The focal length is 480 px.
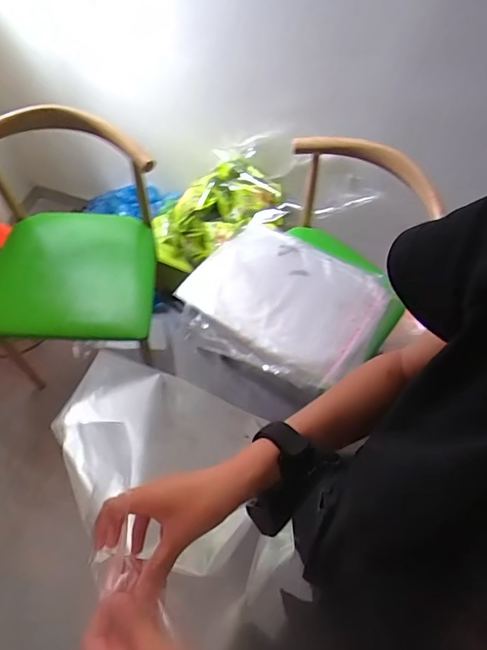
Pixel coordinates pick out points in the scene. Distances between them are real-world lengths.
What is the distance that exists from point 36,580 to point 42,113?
127.2 cm

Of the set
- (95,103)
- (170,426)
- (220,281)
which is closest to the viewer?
(170,426)

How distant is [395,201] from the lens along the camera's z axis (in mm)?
1406

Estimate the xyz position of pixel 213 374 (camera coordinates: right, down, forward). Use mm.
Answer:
(-100, 166, 1580)

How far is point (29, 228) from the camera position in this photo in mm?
1255

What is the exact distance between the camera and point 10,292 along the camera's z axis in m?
1.332

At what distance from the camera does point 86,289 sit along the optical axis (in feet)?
4.604

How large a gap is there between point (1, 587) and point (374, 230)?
1.496 metres

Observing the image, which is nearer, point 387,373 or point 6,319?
point 387,373

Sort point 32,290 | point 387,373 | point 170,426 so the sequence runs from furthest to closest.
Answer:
1. point 32,290
2. point 170,426
3. point 387,373

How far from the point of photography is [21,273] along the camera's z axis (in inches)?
51.80

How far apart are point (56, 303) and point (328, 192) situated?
884 millimetres

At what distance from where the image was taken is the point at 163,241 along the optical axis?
1484 millimetres

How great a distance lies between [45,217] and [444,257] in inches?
46.44

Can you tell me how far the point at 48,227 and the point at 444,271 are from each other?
1190mm

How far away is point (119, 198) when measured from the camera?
5.557 ft

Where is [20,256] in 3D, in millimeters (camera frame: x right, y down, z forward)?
(-605, -186, 1292)

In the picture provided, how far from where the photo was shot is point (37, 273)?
1331mm

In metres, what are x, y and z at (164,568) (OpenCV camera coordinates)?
(-0.058, 0.178, 0.347)

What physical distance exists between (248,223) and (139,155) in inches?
15.49

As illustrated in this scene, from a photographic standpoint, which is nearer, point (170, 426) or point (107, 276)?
point (170, 426)

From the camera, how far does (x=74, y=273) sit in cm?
136.8

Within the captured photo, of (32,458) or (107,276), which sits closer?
(107,276)
